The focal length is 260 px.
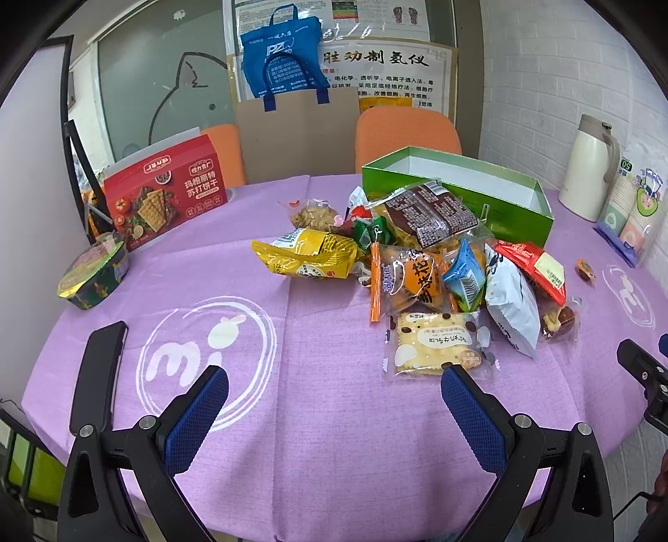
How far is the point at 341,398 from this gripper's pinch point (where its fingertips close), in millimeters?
59

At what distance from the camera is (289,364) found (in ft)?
0.645

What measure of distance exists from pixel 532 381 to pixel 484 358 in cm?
5.6

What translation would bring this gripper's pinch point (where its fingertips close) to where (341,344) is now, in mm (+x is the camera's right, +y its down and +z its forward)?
(5, 7, 77)

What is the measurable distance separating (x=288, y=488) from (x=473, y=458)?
123 millimetres

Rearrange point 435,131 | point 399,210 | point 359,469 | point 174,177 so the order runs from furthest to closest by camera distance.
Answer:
point 435,131
point 174,177
point 399,210
point 359,469

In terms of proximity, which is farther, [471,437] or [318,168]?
[318,168]

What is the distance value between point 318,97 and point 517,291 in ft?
2.754

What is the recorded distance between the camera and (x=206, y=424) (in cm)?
8.0

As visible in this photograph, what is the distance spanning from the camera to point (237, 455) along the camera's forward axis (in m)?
0.142

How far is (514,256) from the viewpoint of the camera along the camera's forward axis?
0.197m

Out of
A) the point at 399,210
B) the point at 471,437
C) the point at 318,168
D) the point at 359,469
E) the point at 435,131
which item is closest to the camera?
the point at 471,437

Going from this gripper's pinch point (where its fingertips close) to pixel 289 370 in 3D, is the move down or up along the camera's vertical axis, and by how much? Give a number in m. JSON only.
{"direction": "down", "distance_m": 0.026}

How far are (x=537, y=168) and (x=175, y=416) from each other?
3.342 ft

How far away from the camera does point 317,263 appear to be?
7.99 inches

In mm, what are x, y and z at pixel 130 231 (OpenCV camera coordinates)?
(-376, -113, 351)

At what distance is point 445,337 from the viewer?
18.6 cm

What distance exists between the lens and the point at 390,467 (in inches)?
5.25

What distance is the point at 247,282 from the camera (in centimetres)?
27.3

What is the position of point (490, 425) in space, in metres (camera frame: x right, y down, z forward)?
(0.050, 0.043, 0.064)

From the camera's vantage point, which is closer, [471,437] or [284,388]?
[471,437]

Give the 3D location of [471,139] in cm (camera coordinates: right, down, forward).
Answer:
(64.1, -72.1, 92.7)

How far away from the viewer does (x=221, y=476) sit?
0.129 m

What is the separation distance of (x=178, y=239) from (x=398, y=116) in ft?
2.351

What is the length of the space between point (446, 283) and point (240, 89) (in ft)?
3.734

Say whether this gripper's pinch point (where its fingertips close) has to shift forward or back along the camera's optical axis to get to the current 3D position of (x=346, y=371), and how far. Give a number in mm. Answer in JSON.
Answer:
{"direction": "forward", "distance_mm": 59}

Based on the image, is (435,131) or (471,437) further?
(435,131)
